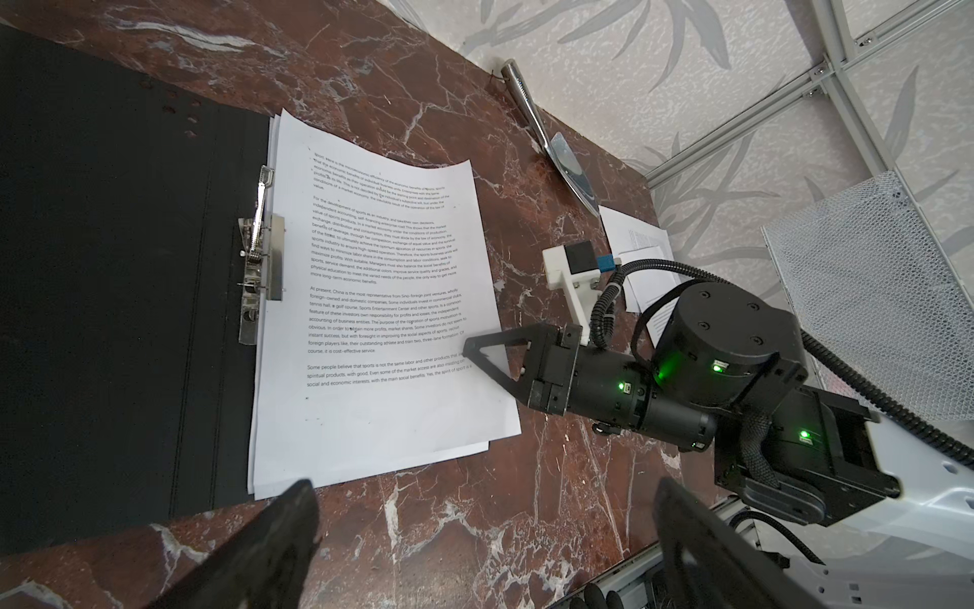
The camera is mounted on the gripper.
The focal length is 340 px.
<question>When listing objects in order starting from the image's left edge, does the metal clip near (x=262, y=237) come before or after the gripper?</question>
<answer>before</answer>
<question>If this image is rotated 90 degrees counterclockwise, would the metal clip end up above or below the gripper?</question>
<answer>below</answer>
